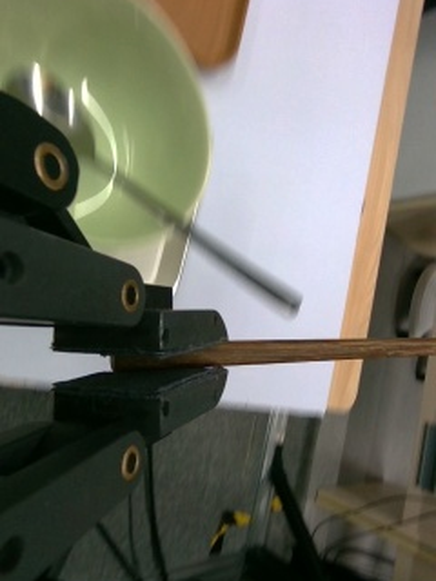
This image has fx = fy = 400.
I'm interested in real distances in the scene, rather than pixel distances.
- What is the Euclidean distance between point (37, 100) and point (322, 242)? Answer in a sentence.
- Going straight from point (37, 100) to point (322, 242) covers 11.0 inches.
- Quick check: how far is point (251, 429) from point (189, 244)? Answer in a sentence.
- The distance from point (251, 429) to point (189, 244) is 41.0 inches.
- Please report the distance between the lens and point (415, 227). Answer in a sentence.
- In camera coordinates, point (415, 227) has a depth of 65.2 inches.
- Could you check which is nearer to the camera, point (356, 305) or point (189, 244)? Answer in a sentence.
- Of point (356, 305) and point (189, 244), the camera is closer to point (189, 244).
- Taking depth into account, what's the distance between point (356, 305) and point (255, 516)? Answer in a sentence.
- A string stretched from point (356, 305) to point (255, 516) would measure 40.4 inches.
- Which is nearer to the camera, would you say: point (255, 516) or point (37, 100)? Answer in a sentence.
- In the comparison between point (255, 516) and point (37, 100), the closer to the camera is point (37, 100).
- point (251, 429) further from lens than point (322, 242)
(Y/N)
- Y
